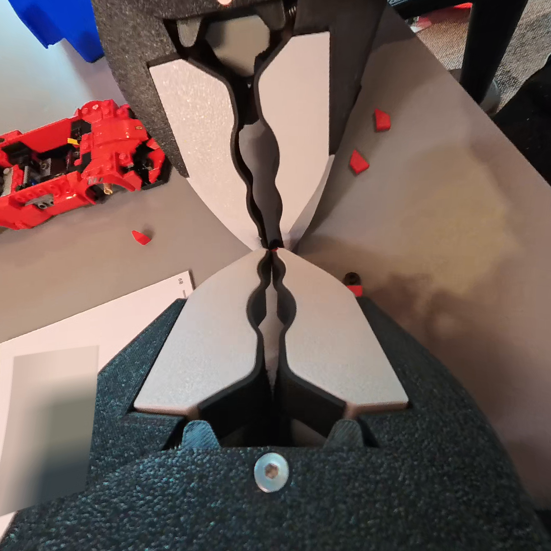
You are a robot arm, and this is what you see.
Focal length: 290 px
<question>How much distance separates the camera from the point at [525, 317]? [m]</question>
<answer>Roughly 0.133 metres</answer>
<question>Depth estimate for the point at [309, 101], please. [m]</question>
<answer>Roughly 0.108 metres</answer>
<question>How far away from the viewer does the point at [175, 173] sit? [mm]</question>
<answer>Roughly 197 millimetres</answer>
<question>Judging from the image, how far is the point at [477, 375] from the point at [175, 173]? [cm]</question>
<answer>Roughly 20.7 centimetres</answer>
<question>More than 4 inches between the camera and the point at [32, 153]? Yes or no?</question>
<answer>Yes</answer>
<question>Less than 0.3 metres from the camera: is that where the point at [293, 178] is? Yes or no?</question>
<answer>Yes</answer>
